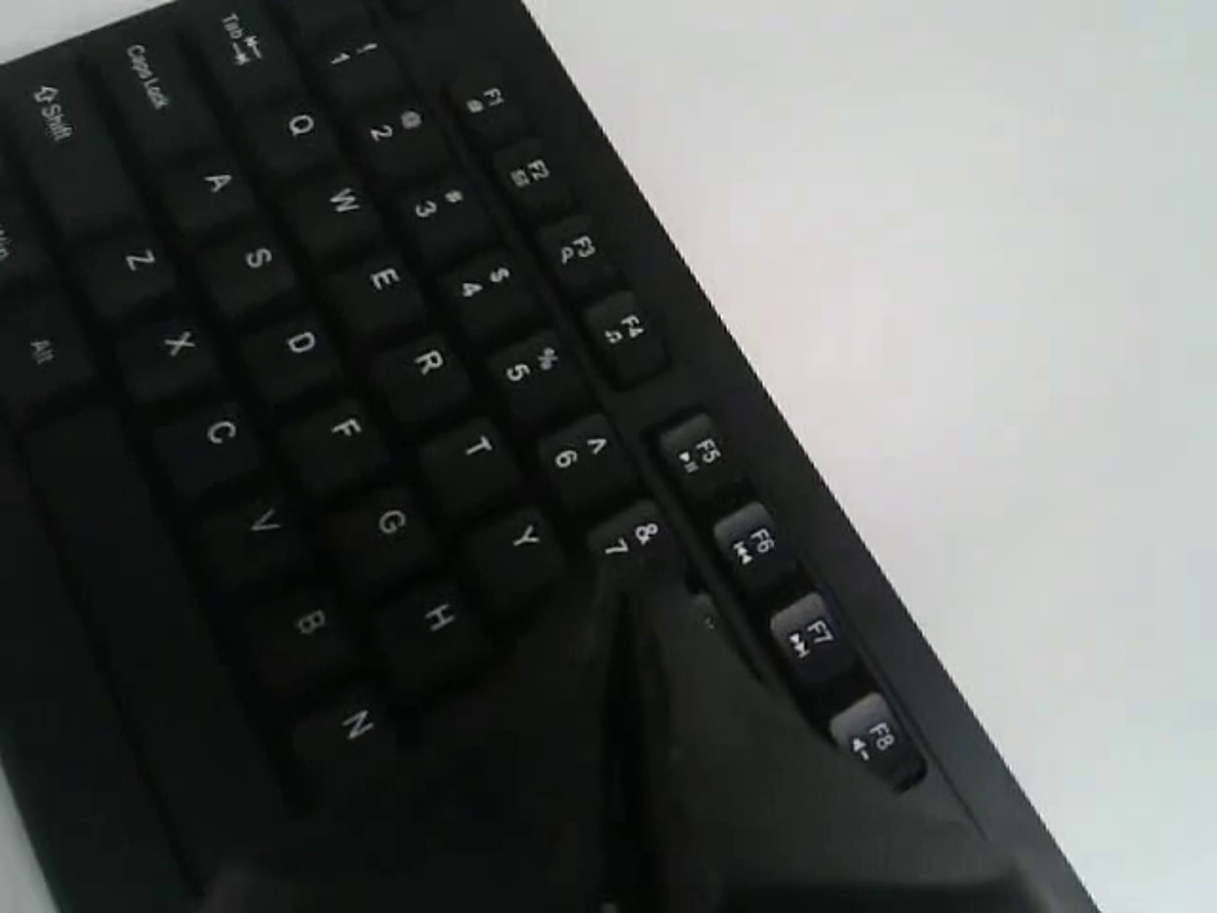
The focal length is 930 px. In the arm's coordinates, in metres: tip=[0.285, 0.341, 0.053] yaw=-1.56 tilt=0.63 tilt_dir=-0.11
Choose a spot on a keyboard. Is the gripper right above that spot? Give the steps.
Keyboard: pixel (366, 356)
Spot straight below the gripper: (591, 680)
Gap right in the picture ≈ -0.042 m
Gap up in the picture ≈ 0.056 m
Picture right, in the arm's axes = (cos(yaw), sin(yaw)) = (cos(-1.56), sin(-1.56)) = (0.011, -1.000)
Picture up, in the arm's axes = (-sin(yaw), cos(yaw)) = (1.000, 0.011)
Move = gap right · picture right + gap up · picture up = -0.042 · (0.011, -1.000) + 0.056 · (1.000, 0.011) = (0.056, 0.043) m
Target = tip + move = (0.285, 0.341) + (0.056, 0.043) = (0.341, 0.384) m
Length of the move = √(0.056² + 0.043²) = 0.071 m
Lined up (within 0.02 m)? 0.071 ≥ 0.02, so no
